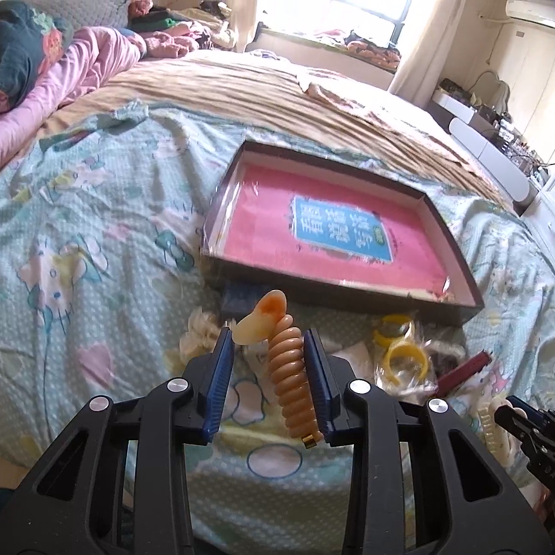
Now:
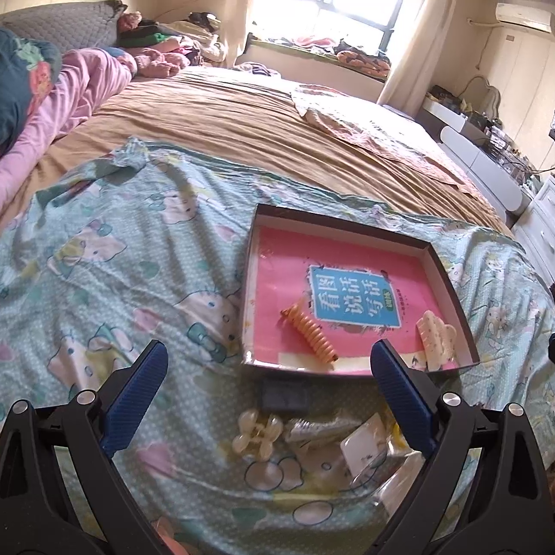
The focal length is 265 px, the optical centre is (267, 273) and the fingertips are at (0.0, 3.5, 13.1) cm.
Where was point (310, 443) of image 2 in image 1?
[272, 361]
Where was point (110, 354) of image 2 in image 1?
[76, 257]
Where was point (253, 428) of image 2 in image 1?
[204, 327]
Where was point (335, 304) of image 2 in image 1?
[318, 229]
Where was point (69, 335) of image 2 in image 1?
[43, 242]
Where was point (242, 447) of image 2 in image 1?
[188, 347]
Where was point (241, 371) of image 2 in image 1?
[204, 274]
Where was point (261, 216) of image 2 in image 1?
[247, 153]
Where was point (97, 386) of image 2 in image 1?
[57, 286]
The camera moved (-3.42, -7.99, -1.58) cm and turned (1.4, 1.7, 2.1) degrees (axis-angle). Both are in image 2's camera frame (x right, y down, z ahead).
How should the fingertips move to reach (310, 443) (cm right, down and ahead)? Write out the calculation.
Same point in image 1: (272, 361)
Lens distortion: too large to triangulate
Depth: about 18.5 cm
Right of the camera: about 3.5 cm
Down from the camera: about 14.1 cm
Offset = (right, down, depth) - fingertips = (3.5, 14.1, 18.5) - (0.0, 3.5, 13.1) = (3.5, 10.6, 5.4) cm
Between the fingers? no
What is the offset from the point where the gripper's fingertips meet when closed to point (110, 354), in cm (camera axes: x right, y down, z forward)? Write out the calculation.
Same point in image 1: (76, 257)
Lens distortion: too large to triangulate
Depth: about 20.9 cm
Right of the camera: about -14.8 cm
Down from the camera: about 7.6 cm
Offset = (right, down, depth) - fingertips = (-14.8, 7.6, 20.9) - (0.0, 3.5, 13.1) = (-14.8, 4.1, 7.8) cm
Between the fingers? no
